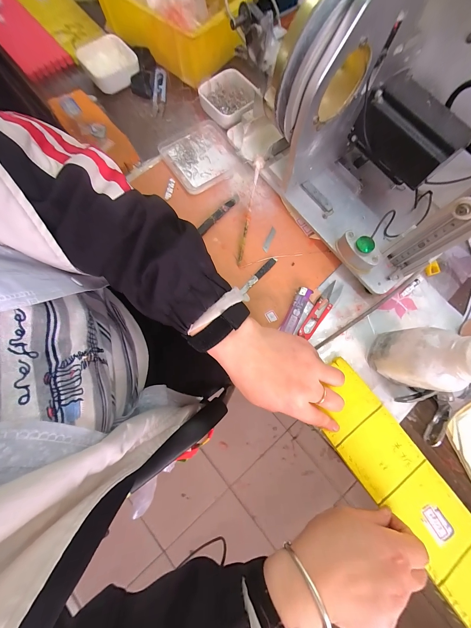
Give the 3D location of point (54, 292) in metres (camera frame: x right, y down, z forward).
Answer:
(-0.161, -0.019, 0.204)

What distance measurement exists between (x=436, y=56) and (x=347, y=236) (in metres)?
0.203

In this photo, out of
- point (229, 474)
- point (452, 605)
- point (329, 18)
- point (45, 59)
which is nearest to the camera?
point (329, 18)

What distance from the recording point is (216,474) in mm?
889

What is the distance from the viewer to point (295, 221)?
0.357 m

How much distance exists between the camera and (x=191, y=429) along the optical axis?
36.8cm

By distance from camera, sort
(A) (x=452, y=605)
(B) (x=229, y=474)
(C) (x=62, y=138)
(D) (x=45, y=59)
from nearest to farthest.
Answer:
(C) (x=62, y=138), (A) (x=452, y=605), (D) (x=45, y=59), (B) (x=229, y=474)

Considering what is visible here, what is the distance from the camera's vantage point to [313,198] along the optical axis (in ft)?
1.129

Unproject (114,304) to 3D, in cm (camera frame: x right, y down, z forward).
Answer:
(-18.9, -1.4, 35.8)

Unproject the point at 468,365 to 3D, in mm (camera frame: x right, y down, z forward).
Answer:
(199, 44, 195)

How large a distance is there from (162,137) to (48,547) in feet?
1.640

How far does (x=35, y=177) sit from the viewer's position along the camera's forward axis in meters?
0.185

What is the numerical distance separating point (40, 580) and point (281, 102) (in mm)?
403

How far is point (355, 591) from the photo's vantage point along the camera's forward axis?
0.644ft

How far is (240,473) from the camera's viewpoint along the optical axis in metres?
0.878

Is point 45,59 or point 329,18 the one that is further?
point 45,59

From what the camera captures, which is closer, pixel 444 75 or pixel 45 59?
pixel 444 75

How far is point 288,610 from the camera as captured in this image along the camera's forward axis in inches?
7.49

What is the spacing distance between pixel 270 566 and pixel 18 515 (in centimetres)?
21.1

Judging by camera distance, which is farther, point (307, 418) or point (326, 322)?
point (326, 322)

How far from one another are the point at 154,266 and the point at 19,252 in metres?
0.109

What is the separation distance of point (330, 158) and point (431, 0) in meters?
0.146

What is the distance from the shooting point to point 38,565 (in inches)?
5.26
